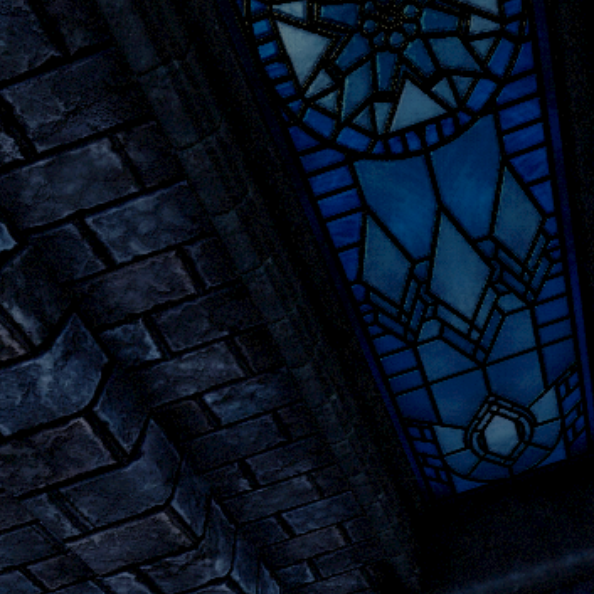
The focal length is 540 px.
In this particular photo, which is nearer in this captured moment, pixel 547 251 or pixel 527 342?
pixel 547 251

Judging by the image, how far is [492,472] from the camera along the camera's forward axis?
8.78ft

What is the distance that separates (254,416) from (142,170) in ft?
3.30

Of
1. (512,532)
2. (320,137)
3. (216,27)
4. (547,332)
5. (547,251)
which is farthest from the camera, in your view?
(512,532)

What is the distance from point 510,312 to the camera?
2.19m

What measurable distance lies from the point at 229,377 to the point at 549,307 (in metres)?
1.36

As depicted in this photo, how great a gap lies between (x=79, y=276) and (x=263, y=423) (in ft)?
2.79

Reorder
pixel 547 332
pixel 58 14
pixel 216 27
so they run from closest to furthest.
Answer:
pixel 58 14, pixel 216 27, pixel 547 332

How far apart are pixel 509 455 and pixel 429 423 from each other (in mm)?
512

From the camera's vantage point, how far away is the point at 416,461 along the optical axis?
2.63 meters

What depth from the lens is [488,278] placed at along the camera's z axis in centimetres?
211

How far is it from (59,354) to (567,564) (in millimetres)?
2412

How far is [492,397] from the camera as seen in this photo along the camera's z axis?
2.43 metres

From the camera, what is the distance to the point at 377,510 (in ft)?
7.44

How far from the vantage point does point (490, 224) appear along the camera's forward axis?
1.99 m

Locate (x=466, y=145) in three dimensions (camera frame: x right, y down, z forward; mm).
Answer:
(610, -536, 1847)

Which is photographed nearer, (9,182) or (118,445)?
(9,182)

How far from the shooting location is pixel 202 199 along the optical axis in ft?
5.22

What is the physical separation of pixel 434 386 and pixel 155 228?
54.3 inches

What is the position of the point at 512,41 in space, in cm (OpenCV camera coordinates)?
(71, -83, 168)

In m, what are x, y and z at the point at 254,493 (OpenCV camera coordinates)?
(-0.16, 0.86, 2.37)

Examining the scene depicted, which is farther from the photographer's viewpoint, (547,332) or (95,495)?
(547,332)

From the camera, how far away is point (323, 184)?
193 cm
